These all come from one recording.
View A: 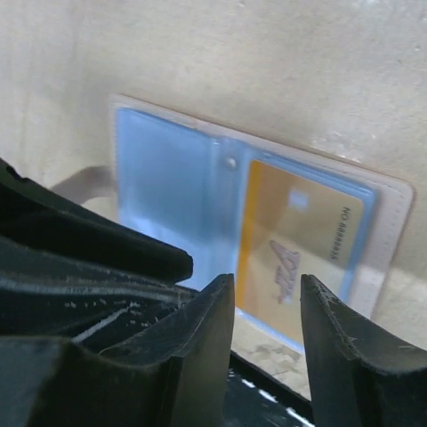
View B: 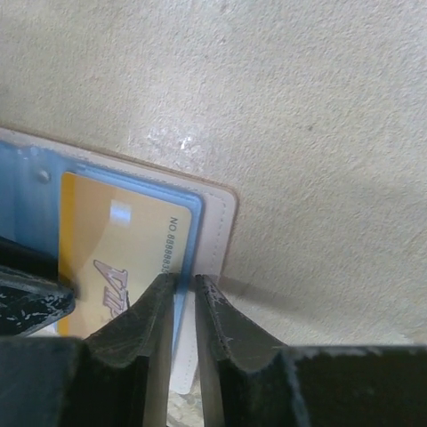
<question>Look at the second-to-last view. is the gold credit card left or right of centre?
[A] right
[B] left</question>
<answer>A</answer>
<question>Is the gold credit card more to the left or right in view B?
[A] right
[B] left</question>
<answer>B</answer>
